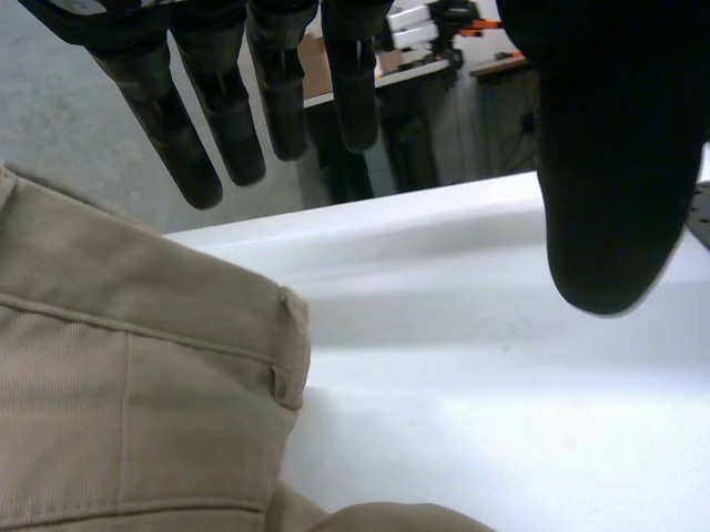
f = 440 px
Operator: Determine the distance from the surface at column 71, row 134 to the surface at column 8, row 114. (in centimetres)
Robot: 10.9
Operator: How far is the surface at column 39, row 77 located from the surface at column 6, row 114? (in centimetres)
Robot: 10.8
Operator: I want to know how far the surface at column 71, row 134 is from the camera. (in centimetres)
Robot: 83.6
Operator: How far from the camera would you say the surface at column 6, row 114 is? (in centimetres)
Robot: 73.1
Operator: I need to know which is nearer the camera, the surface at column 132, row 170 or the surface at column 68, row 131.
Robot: surface at column 68, row 131
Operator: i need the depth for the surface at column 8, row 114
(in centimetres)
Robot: 73.4
